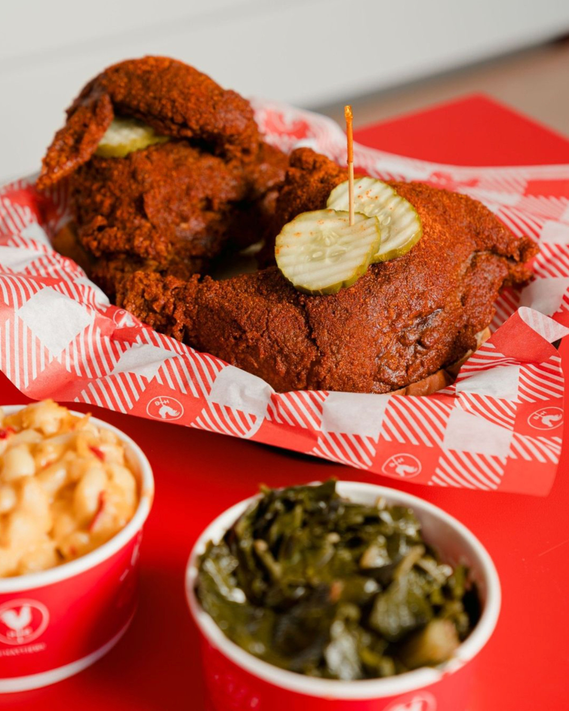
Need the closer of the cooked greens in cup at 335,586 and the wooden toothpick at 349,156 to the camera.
the cooked greens in cup
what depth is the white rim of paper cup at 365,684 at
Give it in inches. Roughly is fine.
16 inches from the camera.
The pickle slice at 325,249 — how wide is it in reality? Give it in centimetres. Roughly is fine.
I'd put it at 4 centimetres.
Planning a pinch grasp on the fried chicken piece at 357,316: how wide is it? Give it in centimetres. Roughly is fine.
I'd say 10 centimetres.
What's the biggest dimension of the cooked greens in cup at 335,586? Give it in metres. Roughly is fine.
Around 0.09 metres long.
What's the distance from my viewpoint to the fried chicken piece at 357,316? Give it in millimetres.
It's roughly 568 millimetres from the lens.
